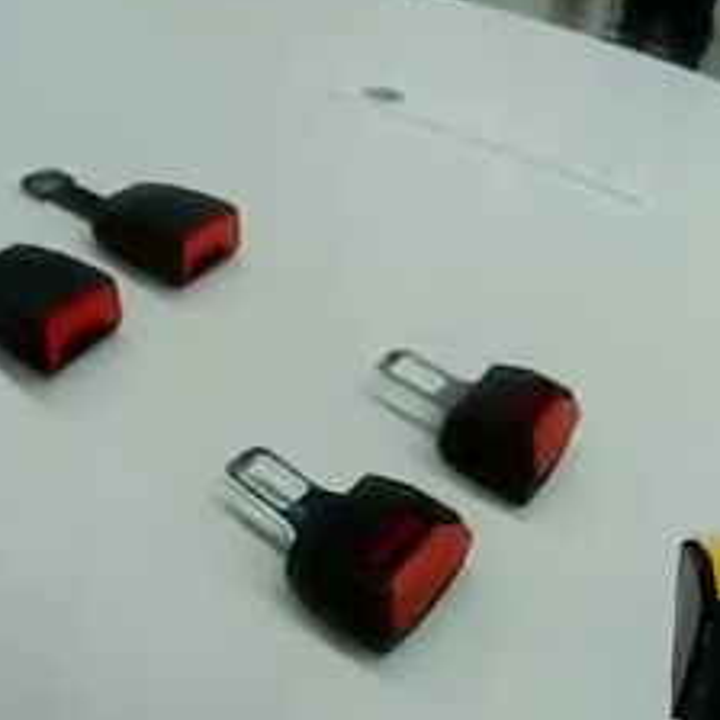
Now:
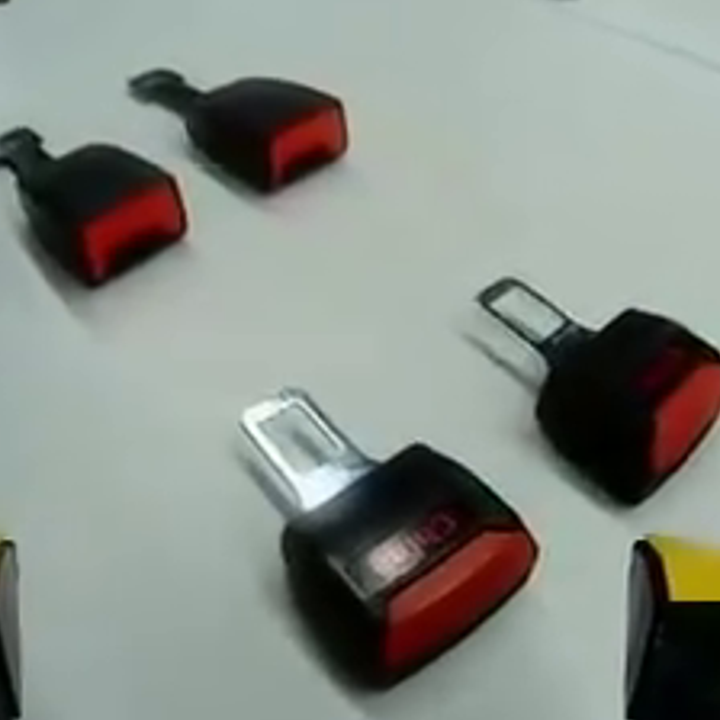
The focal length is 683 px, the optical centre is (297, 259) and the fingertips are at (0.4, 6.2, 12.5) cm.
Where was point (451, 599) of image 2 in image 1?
[426, 573]
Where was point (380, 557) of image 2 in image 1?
[374, 551]
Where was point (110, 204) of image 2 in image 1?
[57, 301]
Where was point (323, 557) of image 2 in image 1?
[325, 560]
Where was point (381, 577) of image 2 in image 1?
[377, 564]
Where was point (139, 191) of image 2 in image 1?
[80, 289]
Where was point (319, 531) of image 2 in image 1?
[317, 543]
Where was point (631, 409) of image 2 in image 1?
[515, 436]
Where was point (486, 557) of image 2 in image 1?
[443, 544]
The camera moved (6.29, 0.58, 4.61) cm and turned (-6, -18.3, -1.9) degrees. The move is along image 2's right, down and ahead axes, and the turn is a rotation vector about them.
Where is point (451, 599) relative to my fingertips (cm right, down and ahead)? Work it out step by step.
Same point in image 1: (426, 573)
Lens distortion: noticeable, but triangulation still works here
With the camera's turn undone = (426, 573) rotated by (6, 18.3, 1.9) degrees = (653, 528)
Disparity in x = 653 − 451 = 202 px
Pixels from centre = 653 − 297 = 356 px
Depth = (focal length × move right − pixels from centre × move ahead) ÷ disparity = (683 × 6.29 − 356 × 4.61) ÷ 202 = (4296.07 − 1641.16) ÷ 202 = 2654.91 ÷ 202 = 13.1 cm
Right of the camera ≈ 3.3 cm
Down from the camera ≈ 7.3 cm
Offset = (right, down, depth) − fingertips = (3.3, 7.3, 13.1) − (0.4, 6.2, 12.5) = (2.9, 1.1, 0.6) cm
Would closing now pinch that exact spot? maybe
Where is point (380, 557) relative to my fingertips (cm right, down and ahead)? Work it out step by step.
Same point in image 1: (374, 551)
Lens distortion: noticeable, but triangulation still works here
With the camera's turn undone = (374, 551) rotated by (6, 18.3, 1.9) degrees = (594, 497)
Disparity in x = 594 − 380 = 214 px
Pixels from centre = 594 − 297 = 297 px
Depth = (focal length × move right − pixels from centre × move ahead) ÷ disparity = (683 × 6.29 − 297 × 4.61) ÷ 214 = (4296.07 − 1369.17) ÷ 214 = 2926.9 ÷ 214 = 13.7 cm
Right of the camera ≈ 1.8 cm
Down from the camera ≈ 6.5 cm
Offset = (right, down, depth) − fingertips = (1.8, 6.5, 13.7) − (0.4, 6.2, 12.5) = (1.4, 0.3, 1.2) cm
Would closing now pinch that exact spot? maybe
